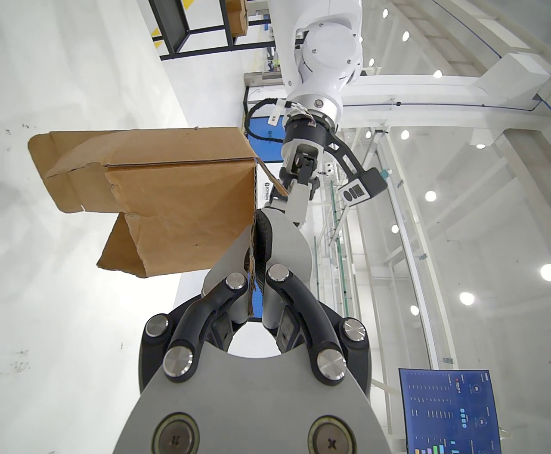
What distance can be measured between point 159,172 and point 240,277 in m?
0.07

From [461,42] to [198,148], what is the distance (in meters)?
5.21

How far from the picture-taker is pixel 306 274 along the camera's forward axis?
3.39 inches

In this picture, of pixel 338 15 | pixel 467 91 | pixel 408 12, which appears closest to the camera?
pixel 338 15

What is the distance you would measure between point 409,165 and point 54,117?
5356mm

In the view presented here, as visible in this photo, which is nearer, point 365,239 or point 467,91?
point 467,91

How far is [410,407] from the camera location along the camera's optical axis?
1890mm

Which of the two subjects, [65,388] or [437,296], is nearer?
[65,388]

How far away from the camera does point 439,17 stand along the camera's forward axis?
308.6cm

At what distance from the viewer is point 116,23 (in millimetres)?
319

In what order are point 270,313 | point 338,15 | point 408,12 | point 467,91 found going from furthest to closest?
point 408,12
point 467,91
point 338,15
point 270,313

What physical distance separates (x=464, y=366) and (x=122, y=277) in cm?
446.0

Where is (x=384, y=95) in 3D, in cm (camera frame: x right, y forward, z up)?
(200.2, 318.4, 204.6)

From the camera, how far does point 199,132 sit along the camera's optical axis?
134 millimetres

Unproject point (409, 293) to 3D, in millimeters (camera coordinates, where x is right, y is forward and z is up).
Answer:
(2865, 3818, -1429)

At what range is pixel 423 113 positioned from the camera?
3.09 m

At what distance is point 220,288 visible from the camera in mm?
79

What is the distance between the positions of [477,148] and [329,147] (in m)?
4.47

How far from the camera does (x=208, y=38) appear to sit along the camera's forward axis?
2119mm

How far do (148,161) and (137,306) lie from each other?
15.20 inches

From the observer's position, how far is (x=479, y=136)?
2895 mm

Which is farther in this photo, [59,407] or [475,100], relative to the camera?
[475,100]

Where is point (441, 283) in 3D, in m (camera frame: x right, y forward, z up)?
(3.017, 3.227, -1.051)
